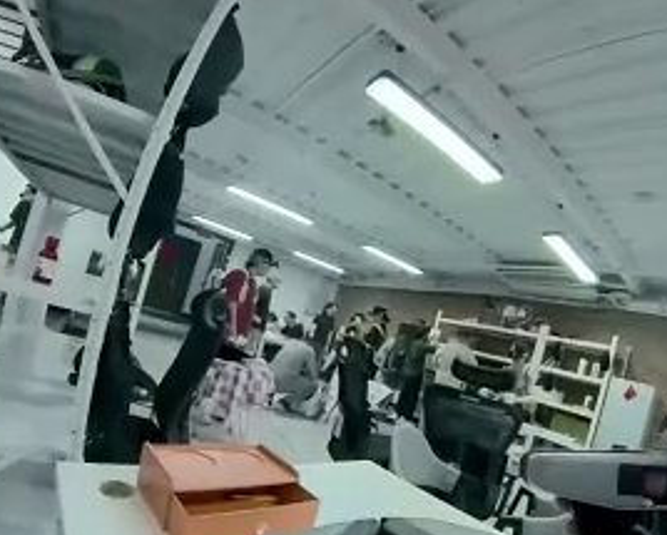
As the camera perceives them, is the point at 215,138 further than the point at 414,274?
No

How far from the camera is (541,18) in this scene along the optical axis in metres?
1.69

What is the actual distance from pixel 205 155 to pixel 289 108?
81.11 inches

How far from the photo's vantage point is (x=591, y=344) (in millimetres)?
3920

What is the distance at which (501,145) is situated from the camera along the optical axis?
2.84 metres

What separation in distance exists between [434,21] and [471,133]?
1.04 metres

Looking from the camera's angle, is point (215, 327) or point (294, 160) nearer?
point (215, 327)

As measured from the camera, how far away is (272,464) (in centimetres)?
65.4

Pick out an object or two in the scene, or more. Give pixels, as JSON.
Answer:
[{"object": "orange box", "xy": [227, 493]}]

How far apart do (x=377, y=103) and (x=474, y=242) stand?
8.847 feet

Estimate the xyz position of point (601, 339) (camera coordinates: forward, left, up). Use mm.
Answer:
(4041, -3398, -809)

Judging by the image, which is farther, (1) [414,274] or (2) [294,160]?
(1) [414,274]

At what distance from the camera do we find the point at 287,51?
268.5 centimetres

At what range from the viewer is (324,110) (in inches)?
131.00

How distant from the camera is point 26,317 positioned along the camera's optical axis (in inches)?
83.45

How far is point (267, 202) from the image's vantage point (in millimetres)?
5204

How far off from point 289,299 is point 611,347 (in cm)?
422.7

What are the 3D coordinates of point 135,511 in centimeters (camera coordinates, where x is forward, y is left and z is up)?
(46.9, 31.5, -35.8)
